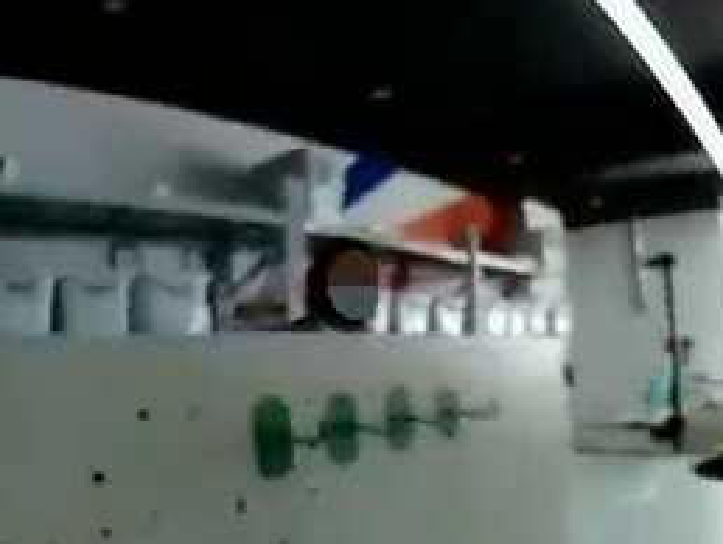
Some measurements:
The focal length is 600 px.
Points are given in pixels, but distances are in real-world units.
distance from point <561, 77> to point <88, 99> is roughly 268.6 cm
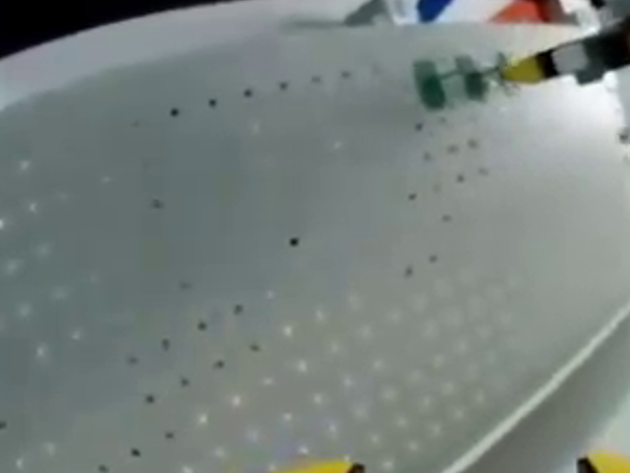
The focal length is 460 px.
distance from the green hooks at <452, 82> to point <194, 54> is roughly 21.8 cm
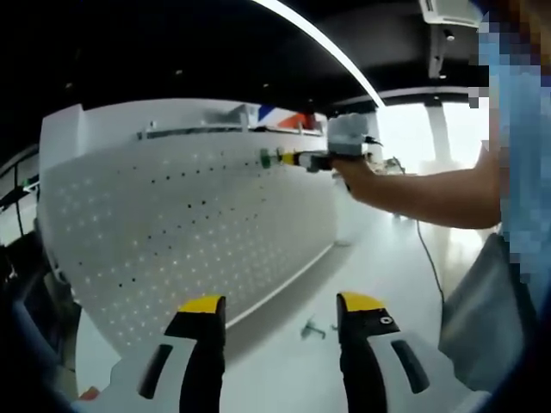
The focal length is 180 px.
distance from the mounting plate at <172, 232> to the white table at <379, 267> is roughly 48.9 cm
